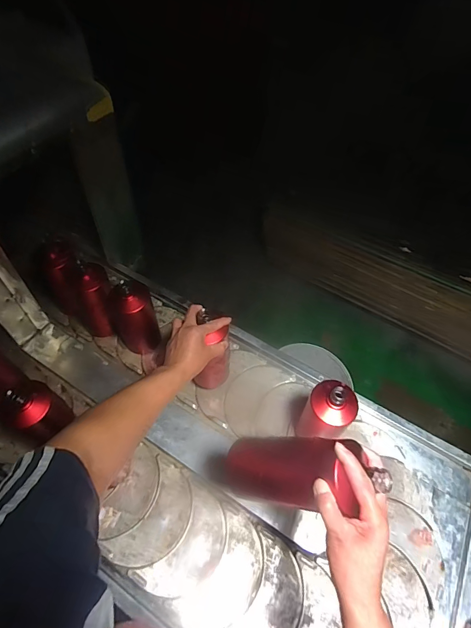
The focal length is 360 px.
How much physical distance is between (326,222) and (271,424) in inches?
45.21

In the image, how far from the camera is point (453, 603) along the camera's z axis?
2.011 ft

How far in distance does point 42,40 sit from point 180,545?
4.179ft

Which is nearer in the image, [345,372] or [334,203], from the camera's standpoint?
[345,372]

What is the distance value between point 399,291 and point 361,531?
4.458 feet

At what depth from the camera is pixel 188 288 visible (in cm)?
180.5

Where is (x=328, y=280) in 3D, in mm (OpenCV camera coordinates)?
(450, -165, 1704)

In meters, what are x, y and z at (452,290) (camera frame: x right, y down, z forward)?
(0.874, -0.098, 1.416)

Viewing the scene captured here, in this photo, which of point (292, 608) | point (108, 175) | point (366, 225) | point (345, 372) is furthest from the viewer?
point (366, 225)

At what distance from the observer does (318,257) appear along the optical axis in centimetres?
169.5

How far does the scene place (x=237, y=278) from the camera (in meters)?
1.80

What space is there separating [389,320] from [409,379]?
0.27 metres

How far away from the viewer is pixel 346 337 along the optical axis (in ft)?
5.54

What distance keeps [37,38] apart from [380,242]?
1.39 meters

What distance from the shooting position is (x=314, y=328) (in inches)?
68.53

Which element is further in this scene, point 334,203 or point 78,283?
point 334,203

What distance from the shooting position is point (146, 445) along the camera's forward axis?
744 millimetres

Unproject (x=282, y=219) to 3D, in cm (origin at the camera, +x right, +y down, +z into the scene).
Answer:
(22.7, -45.8, 169.7)

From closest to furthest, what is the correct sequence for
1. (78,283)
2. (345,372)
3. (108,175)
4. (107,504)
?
(107,504) → (78,283) → (108,175) → (345,372)

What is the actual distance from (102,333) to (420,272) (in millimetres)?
1275

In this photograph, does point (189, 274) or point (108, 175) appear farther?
point (189, 274)

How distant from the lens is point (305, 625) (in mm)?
593

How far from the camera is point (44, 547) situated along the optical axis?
0.27 metres
